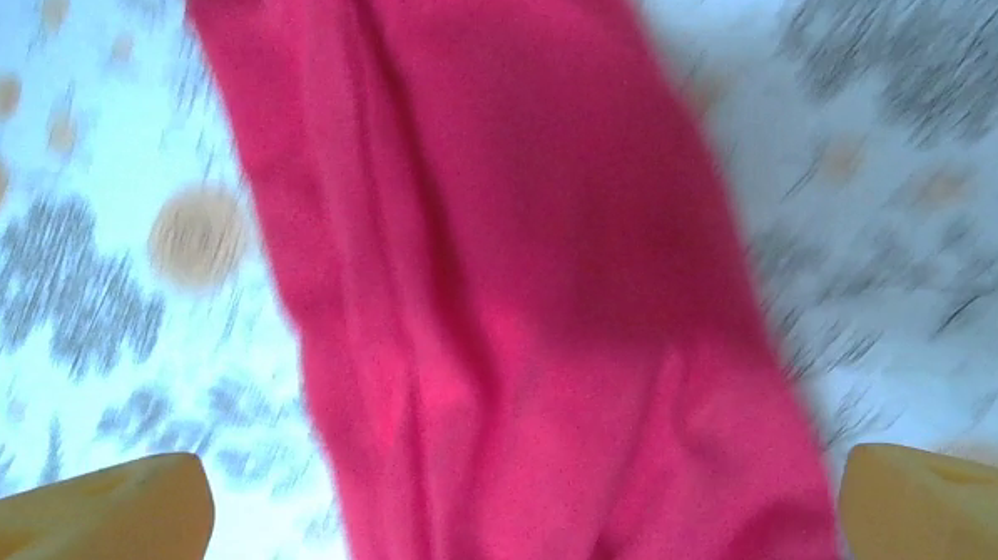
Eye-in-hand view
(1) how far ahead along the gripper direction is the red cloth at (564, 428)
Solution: 0.08 meters
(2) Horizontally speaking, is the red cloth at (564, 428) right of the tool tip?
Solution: Yes
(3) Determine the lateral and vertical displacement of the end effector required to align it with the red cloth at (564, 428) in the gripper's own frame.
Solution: Right: 0.01 meters and down: 0.06 meters
